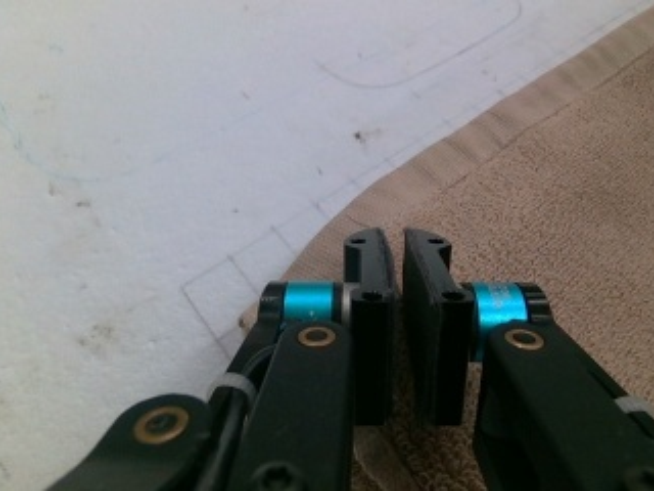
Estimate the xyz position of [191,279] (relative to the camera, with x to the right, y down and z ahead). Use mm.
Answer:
(-47, 12, 157)

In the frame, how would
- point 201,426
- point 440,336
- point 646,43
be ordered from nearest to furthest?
point 201,426 → point 440,336 → point 646,43

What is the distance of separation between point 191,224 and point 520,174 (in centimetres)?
13.1

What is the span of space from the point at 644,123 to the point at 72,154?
0.808ft

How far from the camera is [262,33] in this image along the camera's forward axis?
0.762 ft

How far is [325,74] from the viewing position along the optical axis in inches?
8.56

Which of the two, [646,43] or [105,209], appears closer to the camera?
[105,209]

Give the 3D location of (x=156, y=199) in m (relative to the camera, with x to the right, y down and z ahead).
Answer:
(-0.066, -0.018, 0.174)

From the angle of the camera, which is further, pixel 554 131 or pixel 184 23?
pixel 184 23

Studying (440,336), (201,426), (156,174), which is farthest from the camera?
(156,174)

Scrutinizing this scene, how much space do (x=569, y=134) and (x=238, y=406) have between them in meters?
0.19

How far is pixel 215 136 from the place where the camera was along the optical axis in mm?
193

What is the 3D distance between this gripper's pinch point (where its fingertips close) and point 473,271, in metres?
0.05

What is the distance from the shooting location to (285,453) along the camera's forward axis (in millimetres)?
50

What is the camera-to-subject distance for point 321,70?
0.22 m

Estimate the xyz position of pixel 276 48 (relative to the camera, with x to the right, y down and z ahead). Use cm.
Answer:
(-2.5, -10.1, 22.7)

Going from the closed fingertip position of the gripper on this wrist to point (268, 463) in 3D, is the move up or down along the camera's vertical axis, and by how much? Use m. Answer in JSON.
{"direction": "down", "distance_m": 0.017}

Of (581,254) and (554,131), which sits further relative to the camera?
(554,131)

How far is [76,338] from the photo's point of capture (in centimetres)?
14.4

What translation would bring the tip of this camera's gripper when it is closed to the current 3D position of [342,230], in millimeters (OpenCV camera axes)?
(-10, -12, 51)

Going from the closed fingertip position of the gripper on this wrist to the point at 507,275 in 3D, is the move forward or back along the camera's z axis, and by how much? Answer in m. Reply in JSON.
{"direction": "forward", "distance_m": 0.035}

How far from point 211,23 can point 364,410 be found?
0.22 meters

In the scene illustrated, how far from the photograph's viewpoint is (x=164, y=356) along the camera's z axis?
142mm

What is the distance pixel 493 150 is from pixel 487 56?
0.08m

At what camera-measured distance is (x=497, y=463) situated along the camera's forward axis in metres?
0.07

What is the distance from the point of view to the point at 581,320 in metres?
0.13
